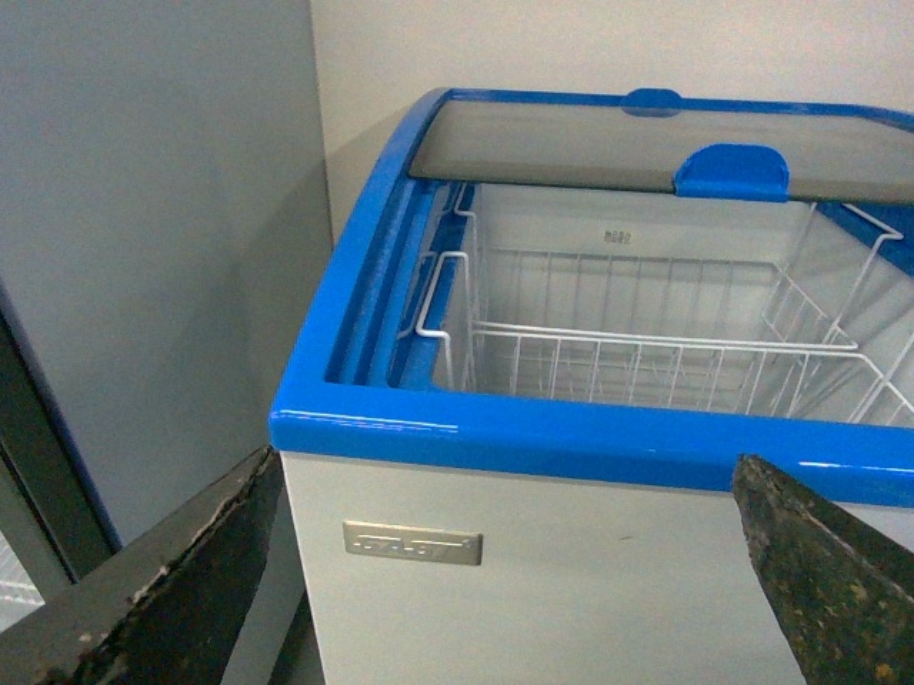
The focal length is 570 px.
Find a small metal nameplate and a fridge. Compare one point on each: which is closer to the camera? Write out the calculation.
Small metal nameplate: pixel (407, 543), depth ≈ 28.6 cm
Fridge: pixel (589, 298), depth ≈ 79.2 cm
Comparison: 28.6 < 79.2
Closer: small metal nameplate
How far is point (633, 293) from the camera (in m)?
0.78
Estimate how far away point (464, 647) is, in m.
0.32
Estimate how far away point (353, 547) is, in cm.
29.2
